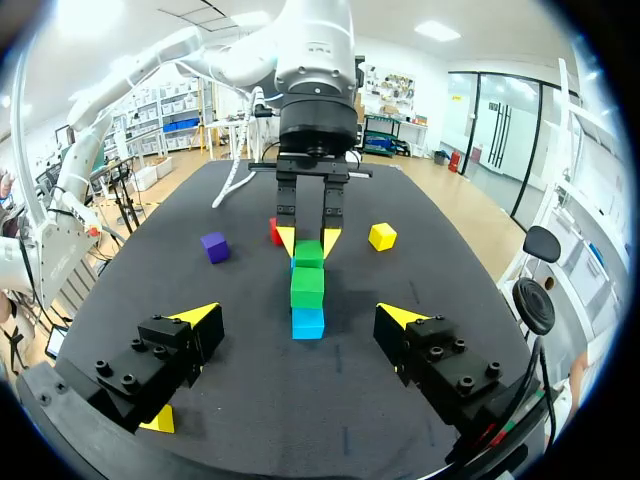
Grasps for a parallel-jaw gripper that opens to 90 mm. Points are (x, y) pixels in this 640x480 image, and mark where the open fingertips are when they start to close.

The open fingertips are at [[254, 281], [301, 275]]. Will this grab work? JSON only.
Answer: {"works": false, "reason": "slips"}

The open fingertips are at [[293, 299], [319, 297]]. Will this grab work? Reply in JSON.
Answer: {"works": false, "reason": "too_narrow"}

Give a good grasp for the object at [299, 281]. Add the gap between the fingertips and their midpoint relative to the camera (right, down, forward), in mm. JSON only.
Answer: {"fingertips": [[280, 305], [332, 305]], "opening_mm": 52, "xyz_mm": [0, 73, 202]}

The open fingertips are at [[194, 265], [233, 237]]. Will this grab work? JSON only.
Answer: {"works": true}

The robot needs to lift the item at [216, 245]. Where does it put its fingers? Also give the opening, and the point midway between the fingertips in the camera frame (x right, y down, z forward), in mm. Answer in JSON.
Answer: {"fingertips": [[200, 257], [231, 244]], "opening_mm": 53, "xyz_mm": [-133, 27, 290]}

